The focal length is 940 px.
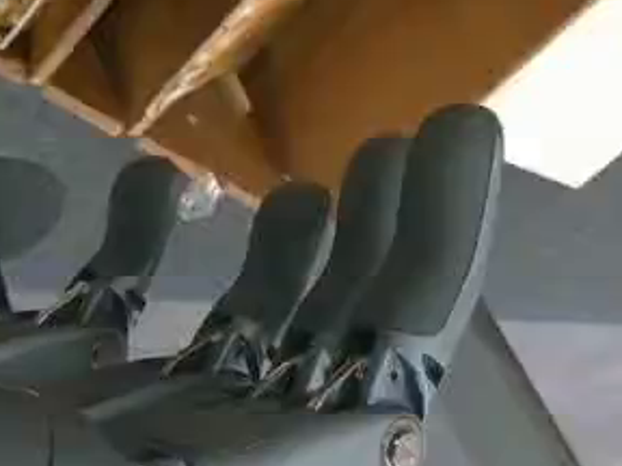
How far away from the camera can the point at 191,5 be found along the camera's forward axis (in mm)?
208

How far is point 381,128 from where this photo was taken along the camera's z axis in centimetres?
24.1

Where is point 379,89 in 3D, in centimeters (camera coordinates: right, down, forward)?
(1.8, -3.8, 24.3)

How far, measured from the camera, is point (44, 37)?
208 mm

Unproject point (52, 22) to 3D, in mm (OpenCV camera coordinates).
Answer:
(-57, -47, 207)

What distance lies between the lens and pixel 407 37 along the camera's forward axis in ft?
0.785

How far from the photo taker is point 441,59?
232 mm

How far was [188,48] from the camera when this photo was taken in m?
0.207

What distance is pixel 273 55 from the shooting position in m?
0.269

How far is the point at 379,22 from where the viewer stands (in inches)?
9.67

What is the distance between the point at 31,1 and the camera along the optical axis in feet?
0.604

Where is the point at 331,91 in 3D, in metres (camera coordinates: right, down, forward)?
(0.006, -0.039, 0.253)
